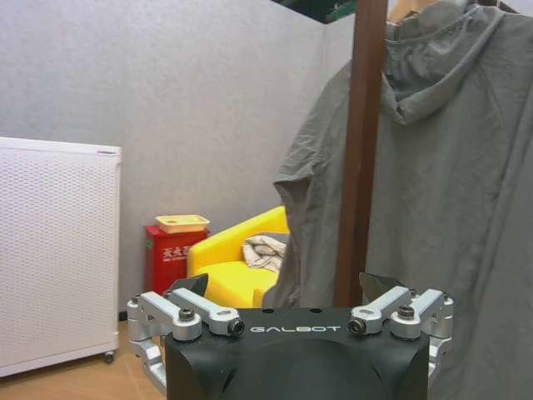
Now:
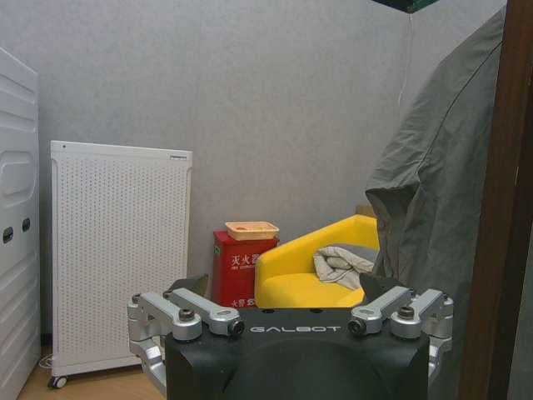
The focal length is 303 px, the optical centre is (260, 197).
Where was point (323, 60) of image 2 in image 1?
[248, 62]
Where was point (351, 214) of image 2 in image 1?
[275, 205]
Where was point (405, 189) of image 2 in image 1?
[303, 180]
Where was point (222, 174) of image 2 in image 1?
[152, 169]
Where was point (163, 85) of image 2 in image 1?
[87, 79]
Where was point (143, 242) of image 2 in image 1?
[70, 239]
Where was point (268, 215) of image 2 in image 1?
[198, 208]
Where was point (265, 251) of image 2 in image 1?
[196, 242]
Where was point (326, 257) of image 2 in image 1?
[254, 246]
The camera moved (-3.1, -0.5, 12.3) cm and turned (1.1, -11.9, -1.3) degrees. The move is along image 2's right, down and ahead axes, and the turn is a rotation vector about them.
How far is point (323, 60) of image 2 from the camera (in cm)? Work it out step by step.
Match in image 1: (248, 62)
Lens distortion: small
Without the rotation = (248, 62) rotated by (-1.1, 11.9, 1.3) degrees = (314, 68)
Shift in x = 314 − 323 = -9 px, too small to triangulate
Depth ≈ 177.2 cm
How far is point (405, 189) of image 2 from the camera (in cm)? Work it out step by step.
Match in image 1: (303, 180)
Lens distortion: small
Without the rotation = (303, 180) rotated by (-1.1, 11.9, 1.3) degrees = (370, 187)
Shift in x = 370 − 405 = -35 px
Pixels from centre = 370 − 260 = 110 px
Depth = (focal length × move right − pixels from centre × move ahead) / shift = (303 × (-3.1) − 110 × 12.3) / (-35) = (-939.3 − 1353) / (-35) = -2292.3 / (-35) = 65.5 cm
